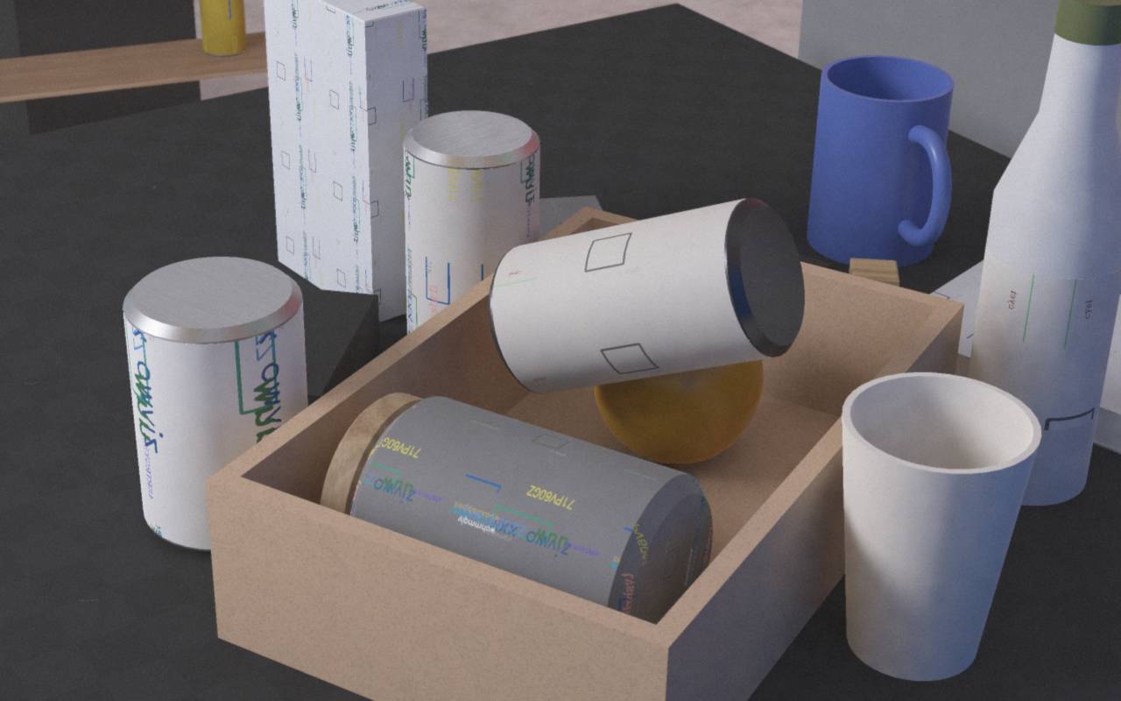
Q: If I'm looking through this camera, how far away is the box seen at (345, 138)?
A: I'd estimate 0.977 m.
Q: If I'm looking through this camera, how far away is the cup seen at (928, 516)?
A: Depth: 0.712 m.
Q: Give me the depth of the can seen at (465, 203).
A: Roughly 0.909 m from the viewpoint.
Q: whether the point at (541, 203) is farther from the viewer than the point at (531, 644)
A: Yes
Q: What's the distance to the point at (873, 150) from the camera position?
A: 1.050 m or so.
